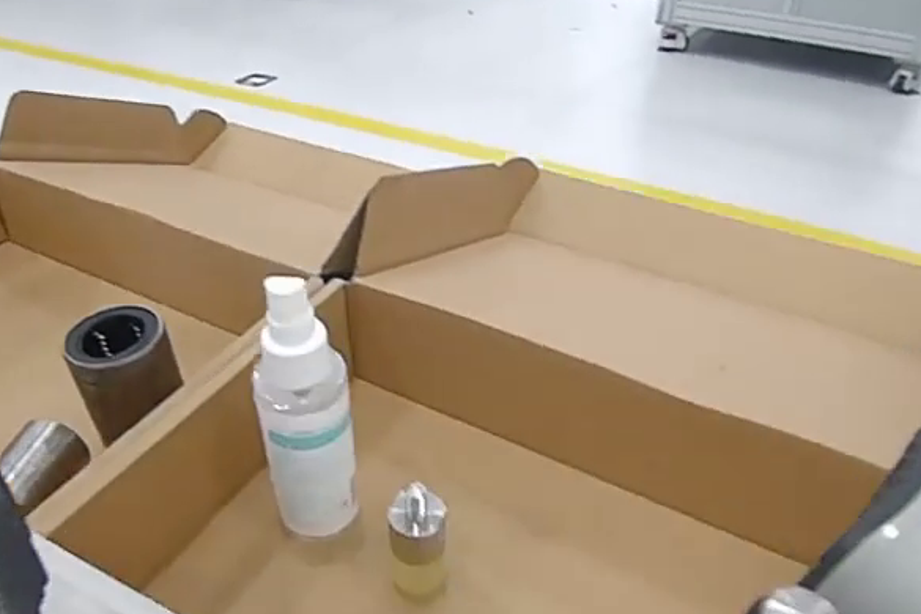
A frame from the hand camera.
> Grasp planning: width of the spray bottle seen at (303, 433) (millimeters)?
Approx. 38 mm
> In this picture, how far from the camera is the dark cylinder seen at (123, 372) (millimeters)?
Approx. 366 mm
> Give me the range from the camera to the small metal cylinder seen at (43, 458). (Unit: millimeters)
Approx. 354 mm
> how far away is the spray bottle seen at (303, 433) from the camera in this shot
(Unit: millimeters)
Approx. 313 mm
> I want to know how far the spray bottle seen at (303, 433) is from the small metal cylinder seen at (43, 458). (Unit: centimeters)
Approx. 13.7 cm
